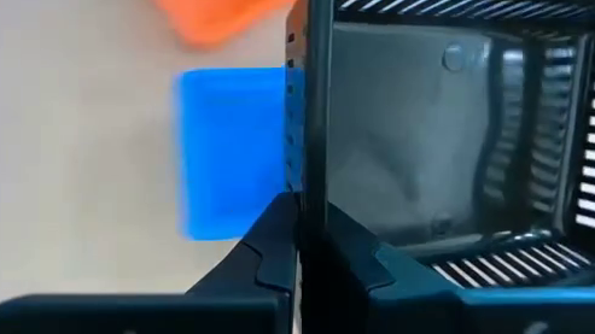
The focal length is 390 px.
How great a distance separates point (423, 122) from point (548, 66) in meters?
0.078

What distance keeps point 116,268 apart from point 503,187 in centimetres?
25.7

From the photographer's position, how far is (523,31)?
19.5 cm

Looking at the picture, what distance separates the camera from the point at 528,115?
0.671ft

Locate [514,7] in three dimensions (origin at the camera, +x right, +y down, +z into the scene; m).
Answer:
(0.094, -0.069, 0.172)

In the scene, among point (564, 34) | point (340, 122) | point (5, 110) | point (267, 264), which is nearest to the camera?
point (267, 264)

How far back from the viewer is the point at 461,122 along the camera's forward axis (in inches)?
7.53

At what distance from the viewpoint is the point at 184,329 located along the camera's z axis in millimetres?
34

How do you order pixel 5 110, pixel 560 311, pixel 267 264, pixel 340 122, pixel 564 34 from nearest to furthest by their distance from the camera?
pixel 560 311, pixel 267 264, pixel 340 122, pixel 564 34, pixel 5 110

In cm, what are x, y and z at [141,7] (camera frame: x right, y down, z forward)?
(-12.6, -12.9, 30.3)

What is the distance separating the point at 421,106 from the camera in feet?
0.600

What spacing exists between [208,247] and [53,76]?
0.175 meters

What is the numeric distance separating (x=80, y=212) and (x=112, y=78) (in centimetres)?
10.4

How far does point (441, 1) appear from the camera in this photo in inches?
6.30

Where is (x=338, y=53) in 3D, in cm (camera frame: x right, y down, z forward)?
(1.7, -4.8, 16.7)

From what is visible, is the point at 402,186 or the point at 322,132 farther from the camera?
the point at 402,186

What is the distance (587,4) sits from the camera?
0.174 metres

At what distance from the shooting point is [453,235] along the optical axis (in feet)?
0.651

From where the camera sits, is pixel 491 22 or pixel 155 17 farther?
pixel 155 17

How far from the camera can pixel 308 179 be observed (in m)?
0.081

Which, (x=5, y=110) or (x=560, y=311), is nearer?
(x=560, y=311)

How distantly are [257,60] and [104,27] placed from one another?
125 millimetres

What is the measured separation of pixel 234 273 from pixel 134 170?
25.4 cm
